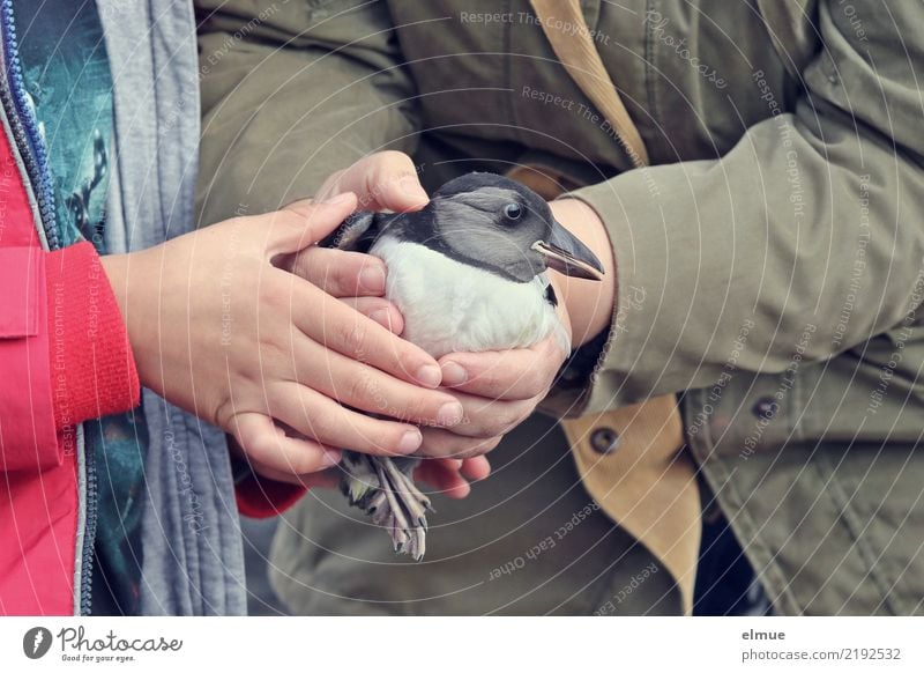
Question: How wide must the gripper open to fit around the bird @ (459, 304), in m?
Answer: 0.115 metres

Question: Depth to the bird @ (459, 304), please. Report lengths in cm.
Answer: 64.5 centimetres

